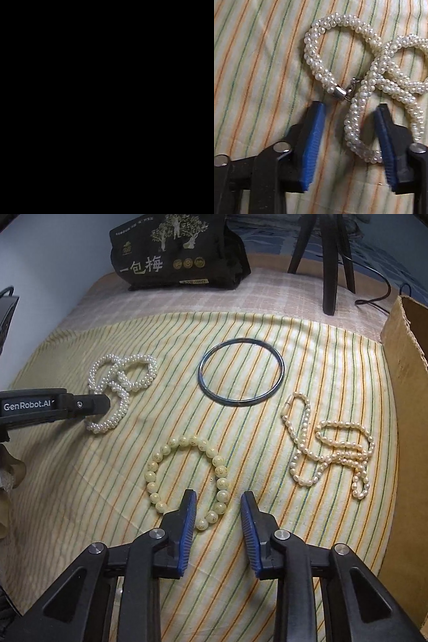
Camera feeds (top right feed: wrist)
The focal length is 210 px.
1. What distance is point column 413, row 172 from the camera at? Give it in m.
Close to 0.074 m.
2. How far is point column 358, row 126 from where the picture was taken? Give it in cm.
About 12.2 cm.
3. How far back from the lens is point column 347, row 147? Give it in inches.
Maybe 4.8 in.
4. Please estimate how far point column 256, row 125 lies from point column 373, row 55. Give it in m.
They're about 0.084 m apart.
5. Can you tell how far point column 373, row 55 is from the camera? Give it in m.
0.126 m or so.
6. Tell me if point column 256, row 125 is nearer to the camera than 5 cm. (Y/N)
N
